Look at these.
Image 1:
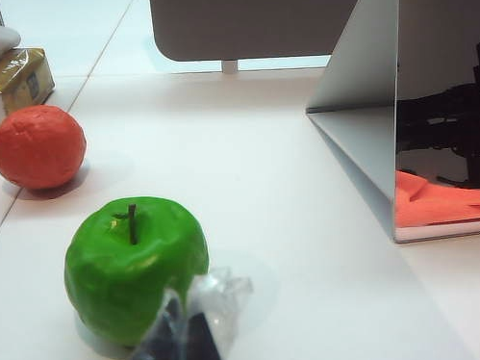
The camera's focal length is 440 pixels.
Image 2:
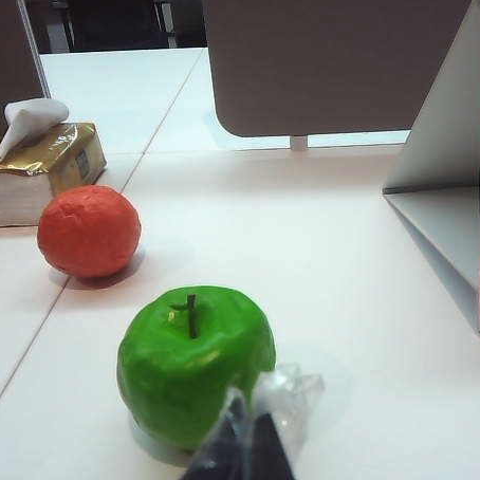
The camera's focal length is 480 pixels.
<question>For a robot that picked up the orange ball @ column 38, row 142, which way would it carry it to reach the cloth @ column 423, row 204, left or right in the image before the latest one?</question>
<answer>right</answer>
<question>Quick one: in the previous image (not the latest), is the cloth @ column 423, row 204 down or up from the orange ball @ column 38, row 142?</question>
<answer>down</answer>
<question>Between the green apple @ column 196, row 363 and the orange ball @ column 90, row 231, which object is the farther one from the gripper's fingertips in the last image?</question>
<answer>orange ball</answer>
